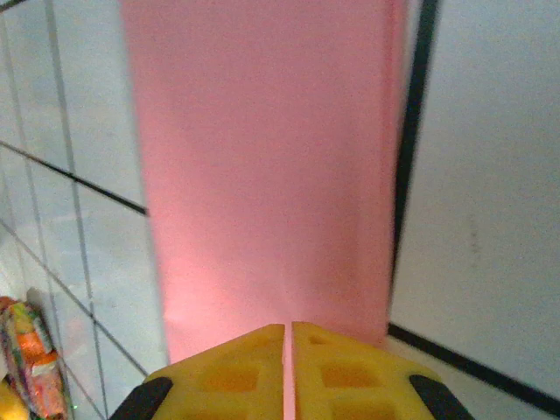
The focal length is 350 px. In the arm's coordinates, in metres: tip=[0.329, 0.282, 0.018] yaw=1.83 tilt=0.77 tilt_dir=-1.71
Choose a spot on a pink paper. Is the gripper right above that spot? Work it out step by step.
Pink paper: at (267, 98)
Where the gripper would land: (308, 327)
Gap right in the picture ≈ -0.011 m
Gap up in the picture ≈ 0.065 m
Picture right, in the arm's axes = (cos(yaw), sin(yaw)) = (cos(1.83), sin(1.83)) = (-0.256, 0.967)
Picture up, in the arm's axes = (-sin(yaw), cos(yaw)) = (-0.967, -0.256)
Move = gap right × picture right + gap up × picture up = -0.011 × (-0.256, 0.967) + 0.065 × (-0.967, -0.256) = (-0.060, -0.027) m
New position = tip + move = (0.329, 0.282) + (-0.060, -0.027) = (0.269, 0.255) m
Distance to move = √((-0.060)² + (-0.027)²) = 0.066 m
Lined up (within 0.02 m)? 0.066 ≥ 0.02, so no
